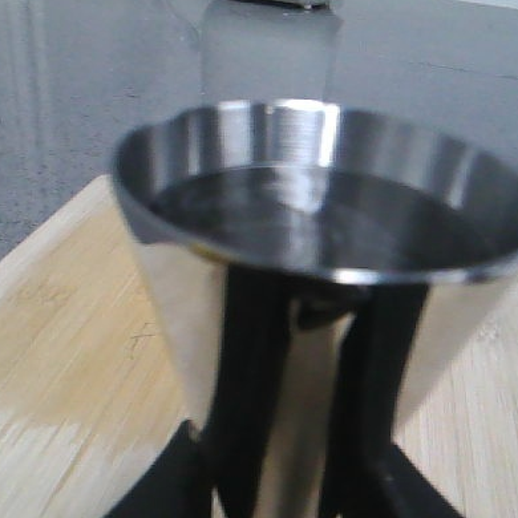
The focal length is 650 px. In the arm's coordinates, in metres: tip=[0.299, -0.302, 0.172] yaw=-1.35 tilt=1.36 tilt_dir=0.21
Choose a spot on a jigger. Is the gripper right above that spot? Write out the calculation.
Jigger: pixel (326, 246)
Where the gripper would land: (281, 465)
Gap right in the image ≈ 0.004 m
Gap up in the image ≈ 0.005 m
Image right, in the arm's axes = (cos(yaw), sin(yaw)) = (cos(-1.35), sin(-1.35)) = (0.219, -0.976)
Image up, in the arm's axes = (-sin(yaw), cos(yaw)) = (0.976, 0.219)
Move = gap right * image right + gap up * image up = 0.004 * (0.219, -0.976) + 0.005 * (0.976, 0.219) = (0.006, -0.003) m
New position = tip + move = (0.299, -0.302) + (0.006, -0.003) = (0.305, -0.305) m
Distance to move = sqrt(0.006^2 + (-0.003)^2) = 0.007 m
Lined up (within 0.02 m)? 0.007 < 0.02, so yes
